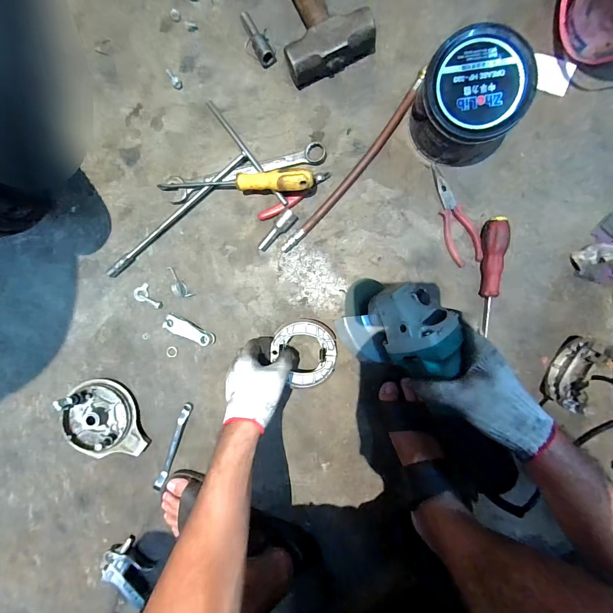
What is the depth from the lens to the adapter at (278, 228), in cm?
47.8
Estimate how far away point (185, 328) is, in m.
0.494
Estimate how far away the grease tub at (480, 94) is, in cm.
40.6
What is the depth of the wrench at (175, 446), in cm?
52.4
